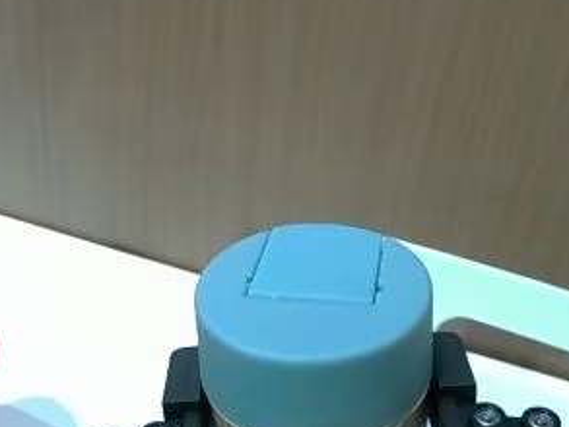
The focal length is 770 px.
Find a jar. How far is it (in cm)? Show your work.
Location: (313, 313)
Opposite edges: (204, 384), (429, 371)
Span in pixels = sqrt((429 - 204)^2 + (384 - 371)^2) = 225 px
Actual span: about 4.1 cm
Distance = focal length * actual span / span in pixels = 770 * 4.1 / 225 = 14.0 cm
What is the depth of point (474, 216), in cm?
42.7
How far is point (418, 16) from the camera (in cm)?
38.9
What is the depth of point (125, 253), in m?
0.52
